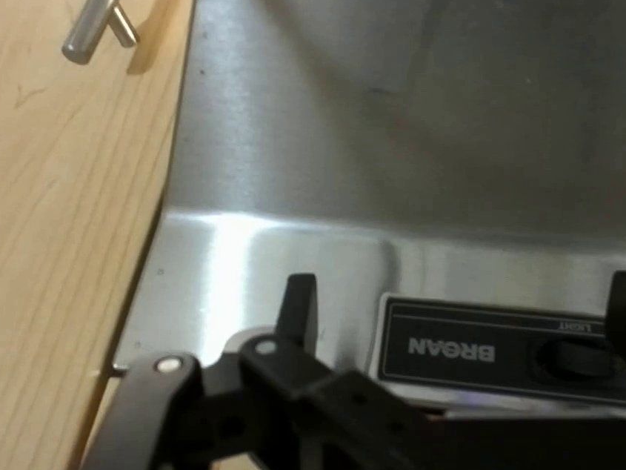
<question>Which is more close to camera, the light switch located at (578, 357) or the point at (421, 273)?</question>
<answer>the light switch located at (578, 357)</answer>
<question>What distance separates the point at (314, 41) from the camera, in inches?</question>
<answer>6.6 inches</answer>
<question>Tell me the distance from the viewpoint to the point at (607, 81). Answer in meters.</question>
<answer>0.154 meters</answer>
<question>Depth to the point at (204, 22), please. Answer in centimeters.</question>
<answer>17.3 centimeters</answer>
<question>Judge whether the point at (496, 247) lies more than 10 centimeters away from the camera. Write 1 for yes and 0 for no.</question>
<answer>1</answer>
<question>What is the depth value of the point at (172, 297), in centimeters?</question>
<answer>21.4 centimeters</answer>
